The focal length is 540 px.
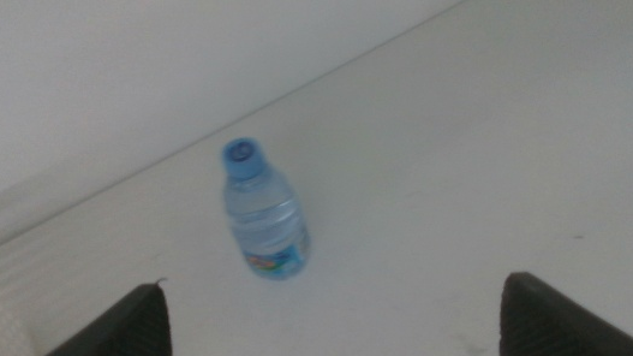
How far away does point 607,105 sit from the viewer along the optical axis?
0.588 meters

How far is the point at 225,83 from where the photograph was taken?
0.628 meters

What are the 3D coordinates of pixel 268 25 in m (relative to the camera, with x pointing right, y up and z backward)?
(-0.053, 0.169, -0.605)

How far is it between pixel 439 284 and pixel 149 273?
284 millimetres

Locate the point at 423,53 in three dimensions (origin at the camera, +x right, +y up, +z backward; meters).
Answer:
(0.134, 0.156, -0.684)

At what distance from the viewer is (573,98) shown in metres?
0.603

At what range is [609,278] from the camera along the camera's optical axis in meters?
0.475

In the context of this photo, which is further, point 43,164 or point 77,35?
point 43,164

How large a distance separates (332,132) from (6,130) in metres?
0.332

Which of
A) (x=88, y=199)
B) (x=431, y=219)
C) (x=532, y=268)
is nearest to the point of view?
(x=532, y=268)

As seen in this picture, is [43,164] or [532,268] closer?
[532,268]

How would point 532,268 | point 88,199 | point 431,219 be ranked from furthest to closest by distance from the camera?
point 88,199 > point 431,219 > point 532,268

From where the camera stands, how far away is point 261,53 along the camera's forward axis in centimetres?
62.7

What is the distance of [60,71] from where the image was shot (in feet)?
1.693

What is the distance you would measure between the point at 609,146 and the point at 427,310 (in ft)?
0.859

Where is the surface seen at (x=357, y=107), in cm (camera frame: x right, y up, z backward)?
(4.9, 8.4, -64.7)

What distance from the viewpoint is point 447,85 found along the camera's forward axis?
64.5 cm

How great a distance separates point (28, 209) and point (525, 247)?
1.705ft

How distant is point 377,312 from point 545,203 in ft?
0.646

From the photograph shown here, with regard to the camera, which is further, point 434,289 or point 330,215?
point 330,215

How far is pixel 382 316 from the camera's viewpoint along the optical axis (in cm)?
48.5

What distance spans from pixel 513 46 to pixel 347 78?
205 millimetres

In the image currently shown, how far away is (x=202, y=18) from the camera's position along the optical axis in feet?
1.824
